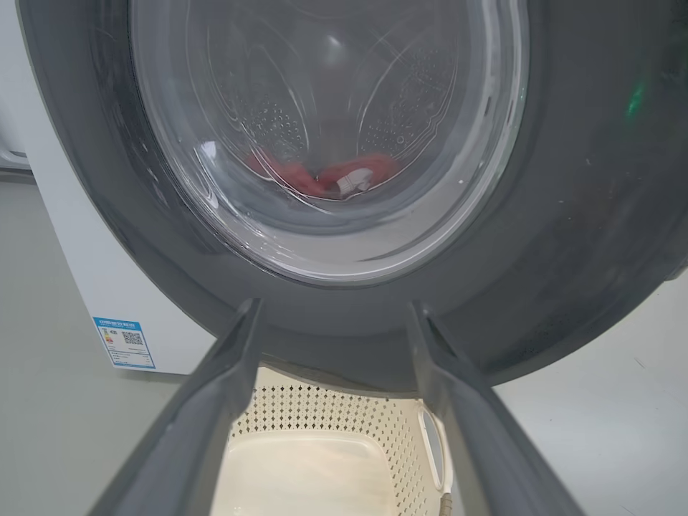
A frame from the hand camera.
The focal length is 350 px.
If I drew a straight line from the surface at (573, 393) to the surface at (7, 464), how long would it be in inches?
34.1
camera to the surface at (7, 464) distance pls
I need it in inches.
16.1
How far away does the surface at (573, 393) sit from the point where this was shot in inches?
25.2
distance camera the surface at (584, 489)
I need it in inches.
19.5
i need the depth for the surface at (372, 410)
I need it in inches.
18.5
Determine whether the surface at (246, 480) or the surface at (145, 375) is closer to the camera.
surface at (246, 480)
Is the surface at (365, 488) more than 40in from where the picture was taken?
No
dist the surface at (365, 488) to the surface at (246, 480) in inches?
5.9
